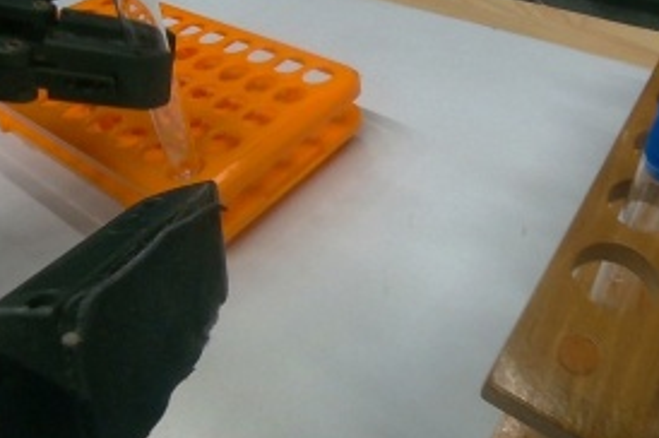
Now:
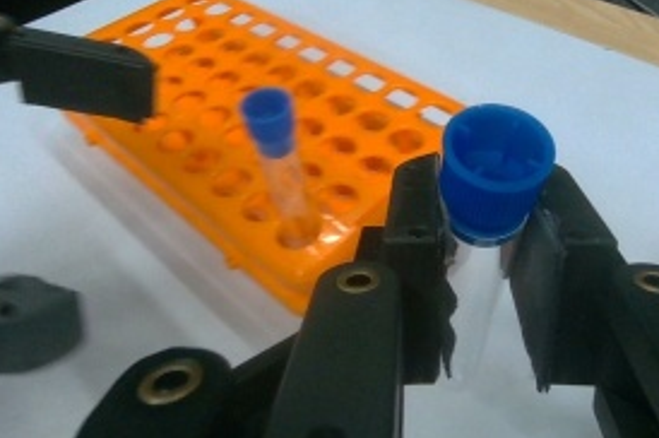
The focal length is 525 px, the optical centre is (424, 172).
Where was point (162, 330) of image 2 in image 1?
hidden
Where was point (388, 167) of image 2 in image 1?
[268, 119]
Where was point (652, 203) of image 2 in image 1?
[522, 145]
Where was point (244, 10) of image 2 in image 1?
hidden
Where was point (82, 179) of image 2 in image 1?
out of view
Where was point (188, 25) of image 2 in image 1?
hidden
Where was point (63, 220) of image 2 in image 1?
out of view
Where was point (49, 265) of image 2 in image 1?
out of view
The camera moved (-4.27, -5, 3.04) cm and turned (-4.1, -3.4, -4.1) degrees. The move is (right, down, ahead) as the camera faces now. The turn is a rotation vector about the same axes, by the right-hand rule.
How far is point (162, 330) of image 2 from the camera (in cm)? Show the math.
Same point in image 1: hidden, so can't triangulate
Depth ≈ 23.6 cm
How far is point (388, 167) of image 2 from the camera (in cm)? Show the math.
Same point in image 1: (268, 119)
Lens distortion: small
Without the rotation = (268, 119) rotated by (4.1, 3.4, 4.1) degrees = (305, 72)
Parallax in y = 72 − 167 = -95 px
Pixels from centre = 72 − 172 = -100 px
Depth = (focal length × move down − pixels from centre × move ahead) / parallax = (525 × (-5) − (-100) × 3.04) / (-95) = (-2625 − (-304)) / (-95) = -2321 / (-95) = 24.4 cm
